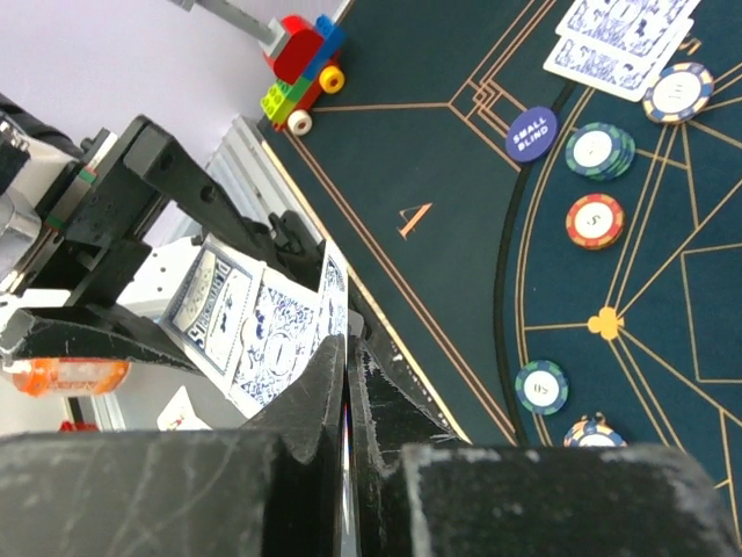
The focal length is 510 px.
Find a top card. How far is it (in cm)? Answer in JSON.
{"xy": [626, 26], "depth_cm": 38.6}
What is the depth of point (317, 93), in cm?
59.8
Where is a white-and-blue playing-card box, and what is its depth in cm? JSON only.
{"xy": [210, 306], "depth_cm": 26.7}
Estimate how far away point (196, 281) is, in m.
0.285
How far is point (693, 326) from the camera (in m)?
0.340
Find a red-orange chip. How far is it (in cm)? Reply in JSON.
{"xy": [596, 215], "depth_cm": 37.5}
